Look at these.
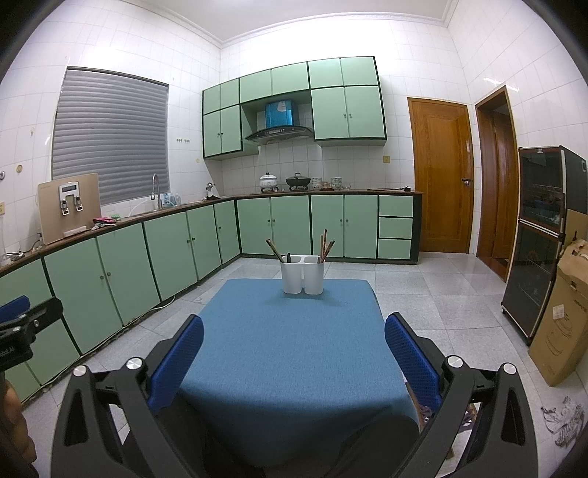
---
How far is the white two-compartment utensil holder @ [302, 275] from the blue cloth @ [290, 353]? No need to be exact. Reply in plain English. Taking depth into account, the white two-compartment utensil holder @ [302, 275] and the blue cloth @ [290, 353] are 0.3 m apart.
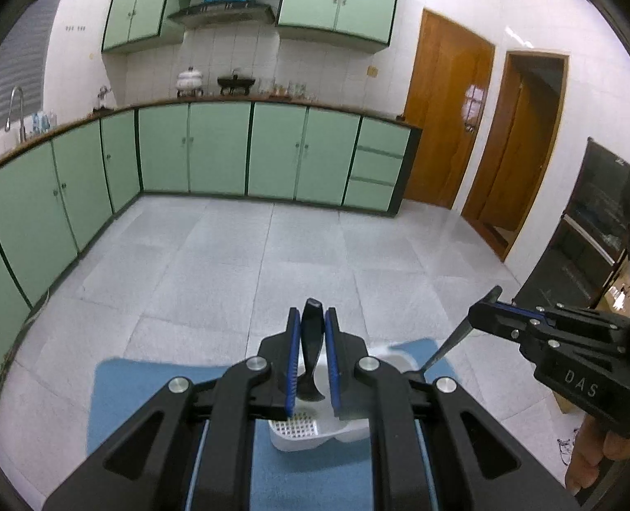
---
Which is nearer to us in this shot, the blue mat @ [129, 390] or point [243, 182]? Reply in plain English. Out of the blue mat @ [129, 390] and point [243, 182], closest to the camera is the blue mat @ [129, 390].
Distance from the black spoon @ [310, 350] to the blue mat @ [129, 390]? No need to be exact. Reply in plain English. The straight-line distance between the blue mat @ [129, 390] and the black spoon @ [310, 350] is 0.3 m.
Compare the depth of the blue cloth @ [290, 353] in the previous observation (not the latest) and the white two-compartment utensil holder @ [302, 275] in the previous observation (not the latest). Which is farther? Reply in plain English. Between the blue cloth @ [290, 353] in the previous observation (not the latest) and the white two-compartment utensil holder @ [302, 275] in the previous observation (not the latest), the greater distance from the camera belongs to the white two-compartment utensil holder.
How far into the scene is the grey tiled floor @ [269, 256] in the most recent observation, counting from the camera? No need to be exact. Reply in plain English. The camera is separated from the grey tiled floor @ [269, 256] in the most recent observation by 1.4 m.
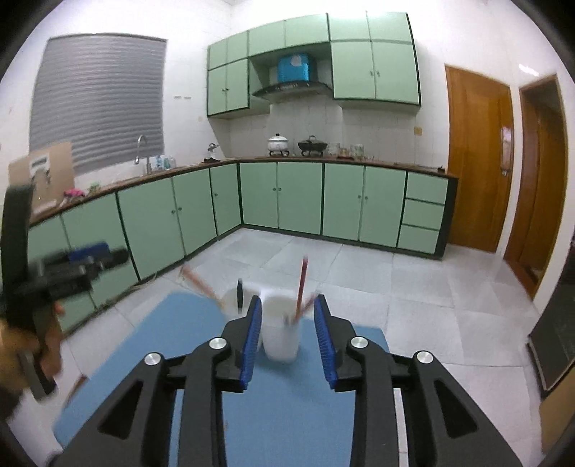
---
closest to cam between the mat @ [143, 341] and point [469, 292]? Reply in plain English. Comparing the mat @ [143, 341] and point [469, 292], the smaller distance from the camera belongs to the mat @ [143, 341].
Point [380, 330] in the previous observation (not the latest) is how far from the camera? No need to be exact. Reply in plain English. Point [380, 330] in the previous observation (not the latest) appears at a camera distance of 1.1 m.
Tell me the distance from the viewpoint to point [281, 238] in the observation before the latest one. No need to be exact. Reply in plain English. Looking through the camera, point [281, 238] in the observation before the latest one is about 1.5 m away.
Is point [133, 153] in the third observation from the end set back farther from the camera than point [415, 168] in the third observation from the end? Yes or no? No
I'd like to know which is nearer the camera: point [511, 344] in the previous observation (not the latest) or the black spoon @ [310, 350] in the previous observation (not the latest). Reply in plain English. Between point [511, 344] in the previous observation (not the latest) and the black spoon @ [310, 350] in the previous observation (not the latest), the one closer to the camera is the black spoon @ [310, 350] in the previous observation (not the latest).
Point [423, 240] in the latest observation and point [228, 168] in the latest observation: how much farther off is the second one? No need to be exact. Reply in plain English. From the camera, point [228, 168] in the latest observation is more distant than point [423, 240] in the latest observation by 0.4 m.
